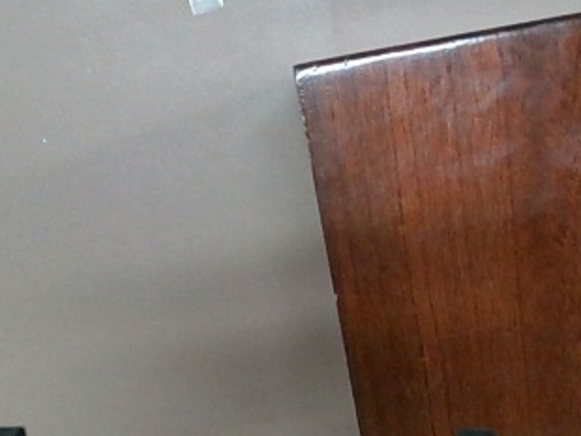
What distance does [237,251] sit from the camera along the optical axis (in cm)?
56.2

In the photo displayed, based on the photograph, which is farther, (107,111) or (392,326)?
(107,111)

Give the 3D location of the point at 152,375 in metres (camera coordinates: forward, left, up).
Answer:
(0.580, 0.108, -0.123)

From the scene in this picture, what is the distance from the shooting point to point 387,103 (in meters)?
0.337

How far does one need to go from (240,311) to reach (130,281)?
0.292ft

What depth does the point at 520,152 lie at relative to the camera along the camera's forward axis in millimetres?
340

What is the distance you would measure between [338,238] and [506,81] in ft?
0.354

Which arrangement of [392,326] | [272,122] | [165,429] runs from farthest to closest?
[165,429] → [272,122] → [392,326]

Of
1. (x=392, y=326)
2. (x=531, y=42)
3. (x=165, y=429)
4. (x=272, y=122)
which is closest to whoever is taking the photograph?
(x=531, y=42)

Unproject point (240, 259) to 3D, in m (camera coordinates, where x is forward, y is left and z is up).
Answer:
(0.563, 0.038, -0.031)

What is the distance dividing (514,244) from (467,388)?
0.074 metres

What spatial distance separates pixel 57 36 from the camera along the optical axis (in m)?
0.536

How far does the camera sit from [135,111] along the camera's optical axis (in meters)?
0.545

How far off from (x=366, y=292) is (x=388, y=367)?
0.039 m

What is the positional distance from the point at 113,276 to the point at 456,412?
0.998 ft

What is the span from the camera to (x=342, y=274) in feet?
1.150

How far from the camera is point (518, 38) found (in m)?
0.332

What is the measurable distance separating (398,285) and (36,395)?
0.361 m

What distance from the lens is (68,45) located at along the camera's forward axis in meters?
0.537

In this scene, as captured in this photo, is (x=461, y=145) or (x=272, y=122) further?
(x=272, y=122)

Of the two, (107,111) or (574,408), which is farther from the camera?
(107,111)

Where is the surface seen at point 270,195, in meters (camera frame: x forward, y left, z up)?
(0.554, 0.015, 0.018)

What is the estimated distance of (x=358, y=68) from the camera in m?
0.336
